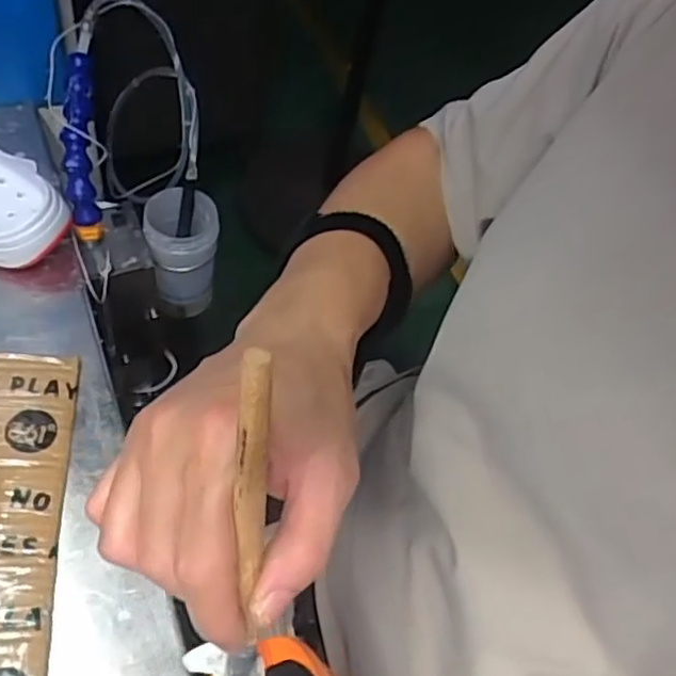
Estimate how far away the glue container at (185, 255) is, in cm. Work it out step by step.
Endpoints: (180, 186), (180, 315)
Real size ~ 13.2 cm
Apparent size = 315 - 186 = 129 px
Focal length ~ 690 px
Distance from the camera = focal length * real size / apparent size = 690 * 13.2 / 129 = 70.6 cm
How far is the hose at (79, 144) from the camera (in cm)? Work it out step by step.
Endpoints: (71, 54), (85, 242)
Real size ~ 15.1 cm
Apparent size = sqrt((85 - 71)**2 + (242 - 54)**2) = 189 px
Distance from the camera = focal length * real size / apparent size = 690 * 15.1 / 189 = 55.1 cm
